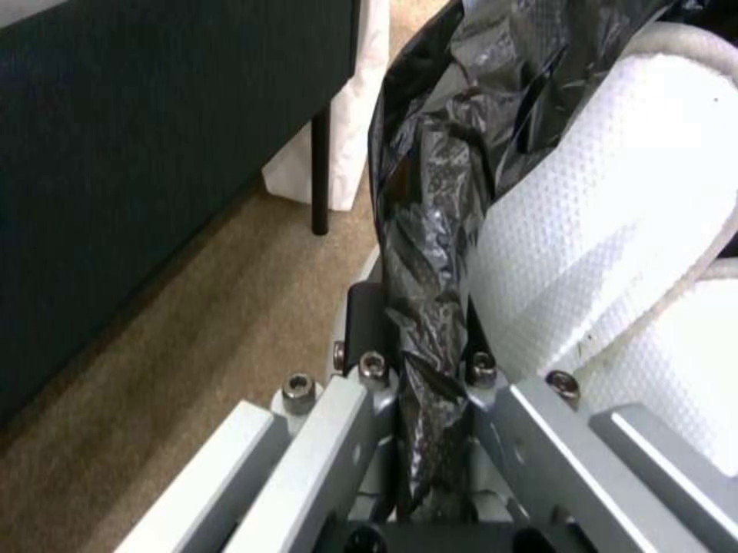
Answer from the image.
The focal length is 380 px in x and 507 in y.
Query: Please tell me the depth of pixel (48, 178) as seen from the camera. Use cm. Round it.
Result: 20 cm
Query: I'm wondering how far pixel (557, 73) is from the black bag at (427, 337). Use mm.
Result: 70 mm
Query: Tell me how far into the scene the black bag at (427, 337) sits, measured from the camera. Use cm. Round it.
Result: 9 cm
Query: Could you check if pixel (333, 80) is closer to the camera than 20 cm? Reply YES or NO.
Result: NO
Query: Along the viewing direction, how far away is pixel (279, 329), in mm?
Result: 479 mm
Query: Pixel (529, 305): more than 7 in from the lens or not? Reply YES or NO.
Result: NO
